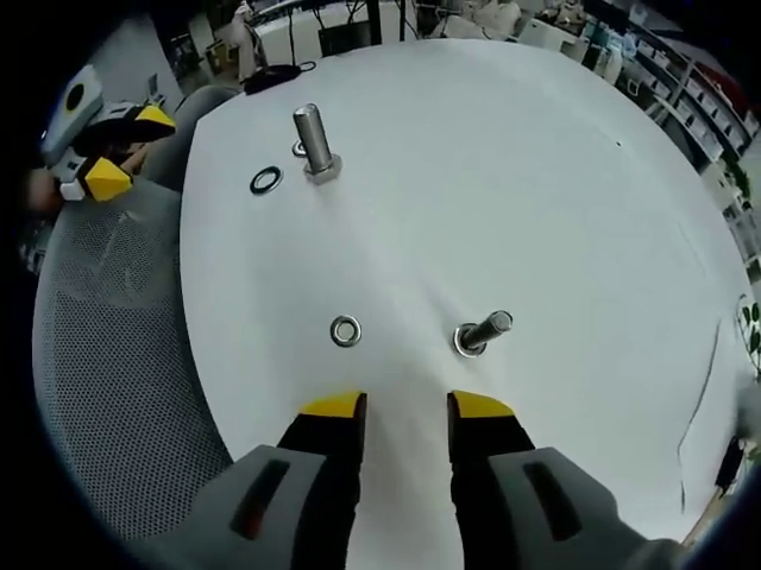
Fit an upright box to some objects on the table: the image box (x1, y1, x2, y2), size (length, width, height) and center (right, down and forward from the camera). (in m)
silver metal bolt: [453, 310, 512, 357]; [0.020, 0.014, 0.059]; [0.048, 0.025, 0.113] m

